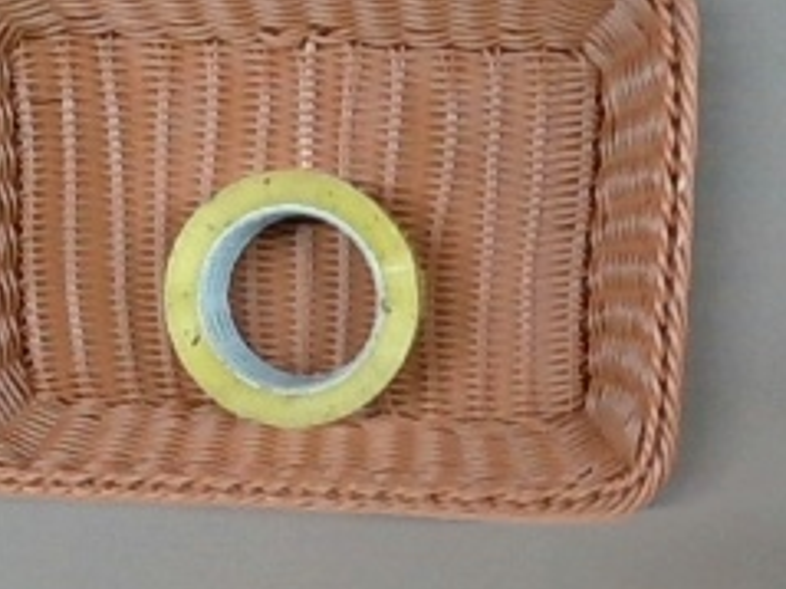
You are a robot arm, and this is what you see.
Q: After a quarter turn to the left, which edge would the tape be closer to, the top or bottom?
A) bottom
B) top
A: A
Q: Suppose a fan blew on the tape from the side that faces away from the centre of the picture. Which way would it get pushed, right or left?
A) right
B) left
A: A
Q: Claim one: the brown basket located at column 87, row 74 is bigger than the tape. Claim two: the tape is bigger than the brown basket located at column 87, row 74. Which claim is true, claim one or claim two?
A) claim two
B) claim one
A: B
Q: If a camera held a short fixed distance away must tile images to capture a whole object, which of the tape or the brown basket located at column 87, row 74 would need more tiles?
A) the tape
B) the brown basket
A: B
